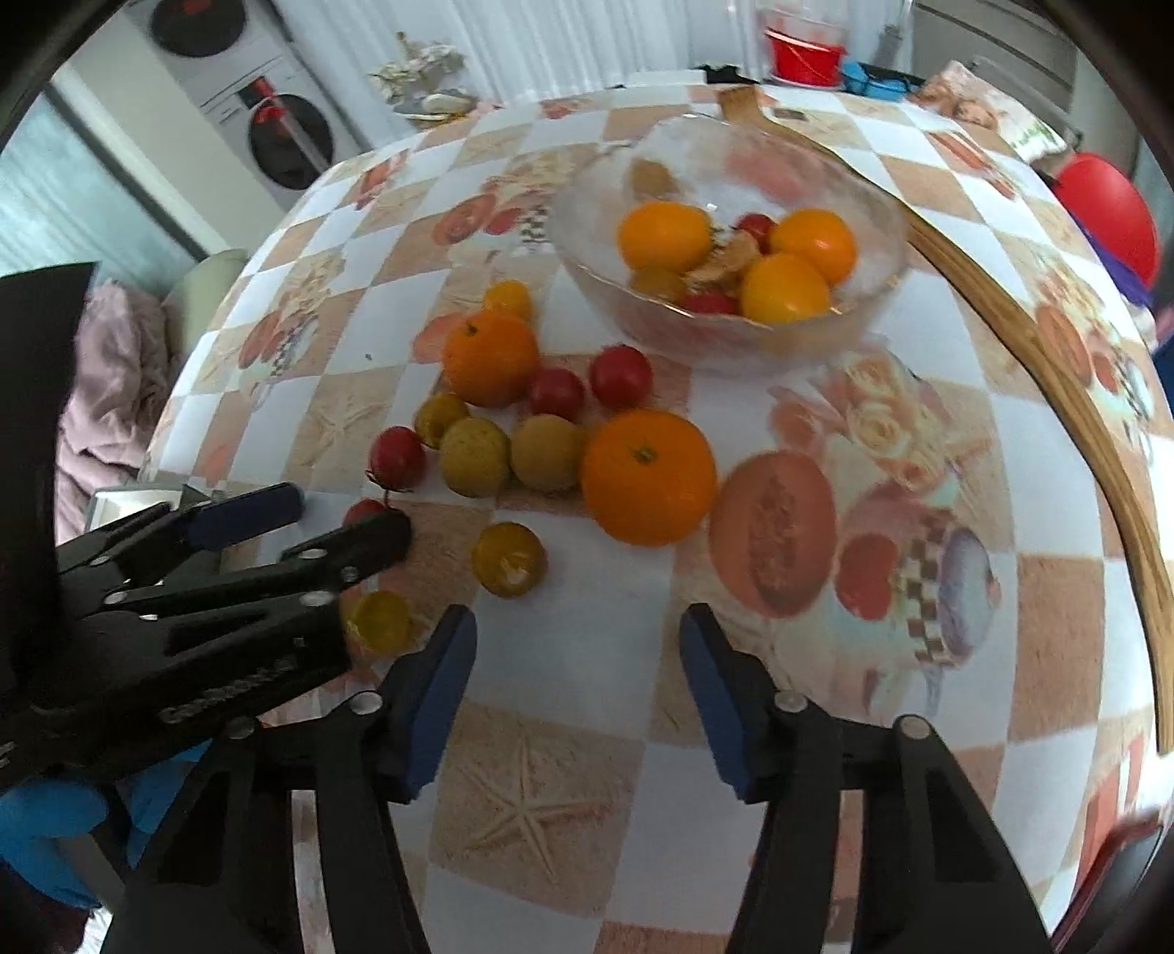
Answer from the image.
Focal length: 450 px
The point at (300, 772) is 0.08 m above the table.
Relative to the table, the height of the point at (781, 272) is 0.03 m.
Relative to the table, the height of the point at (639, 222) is 0.03 m.
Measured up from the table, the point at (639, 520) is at 0.02 m.
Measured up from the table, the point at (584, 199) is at 0.04 m.
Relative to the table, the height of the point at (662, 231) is 0.03 m.
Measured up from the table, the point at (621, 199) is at 0.03 m.
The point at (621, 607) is 0.00 m above the table.
